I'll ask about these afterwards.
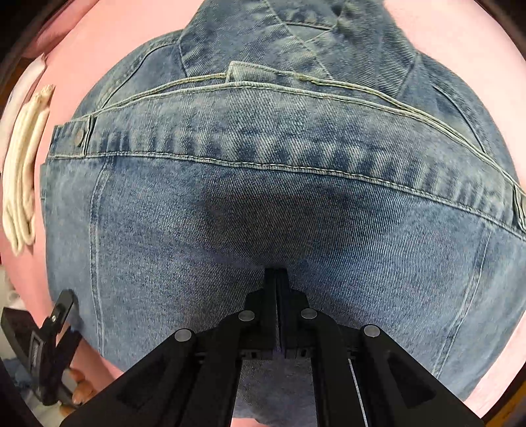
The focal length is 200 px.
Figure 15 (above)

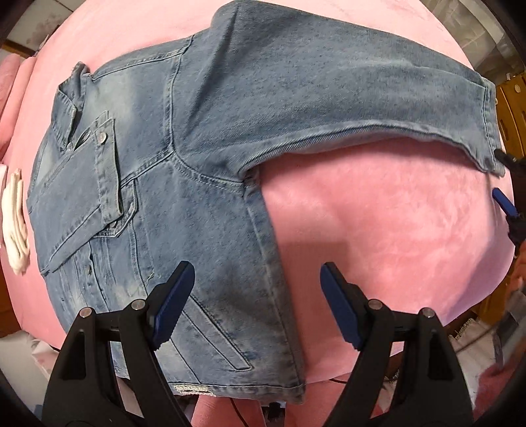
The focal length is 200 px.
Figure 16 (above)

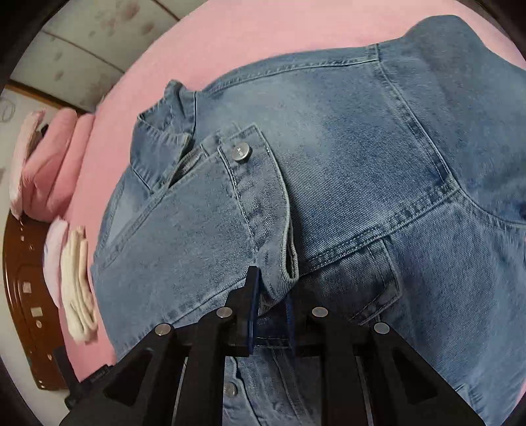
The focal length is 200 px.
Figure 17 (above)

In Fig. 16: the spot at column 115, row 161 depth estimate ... 21.6cm
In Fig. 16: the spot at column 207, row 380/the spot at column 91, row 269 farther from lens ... the spot at column 91, row 269
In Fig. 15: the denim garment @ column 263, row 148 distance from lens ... 8.4cm
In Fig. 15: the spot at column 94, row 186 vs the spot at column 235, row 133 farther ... the spot at column 94, row 186
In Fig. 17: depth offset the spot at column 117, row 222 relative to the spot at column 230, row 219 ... 7.9cm
